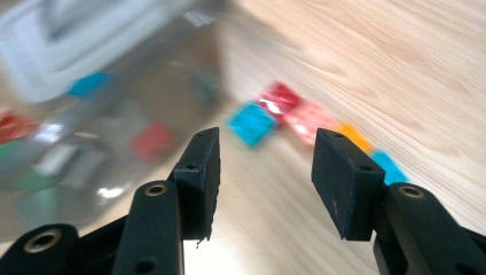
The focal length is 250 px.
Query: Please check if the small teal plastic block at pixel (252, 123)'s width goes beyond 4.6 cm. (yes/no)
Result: No
